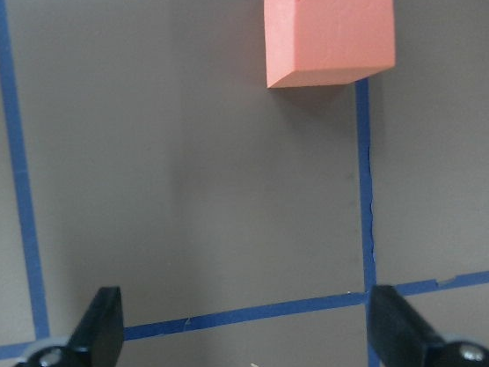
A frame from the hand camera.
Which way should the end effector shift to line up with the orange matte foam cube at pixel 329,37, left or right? right
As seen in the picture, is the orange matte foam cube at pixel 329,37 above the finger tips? yes
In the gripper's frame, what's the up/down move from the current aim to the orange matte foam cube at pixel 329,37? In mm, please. 112 mm up
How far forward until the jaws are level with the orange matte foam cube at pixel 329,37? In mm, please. 100 mm
